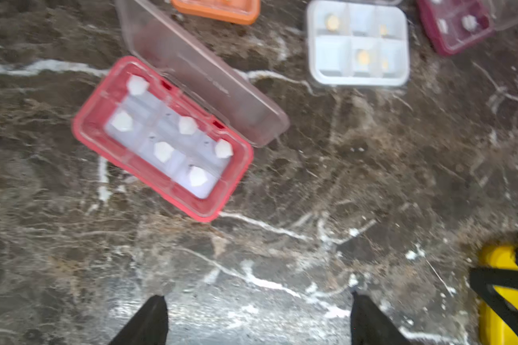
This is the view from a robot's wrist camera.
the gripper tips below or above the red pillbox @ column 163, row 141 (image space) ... Below.
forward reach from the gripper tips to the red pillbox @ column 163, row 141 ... 124 millimetres.
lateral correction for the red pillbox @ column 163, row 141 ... Left.
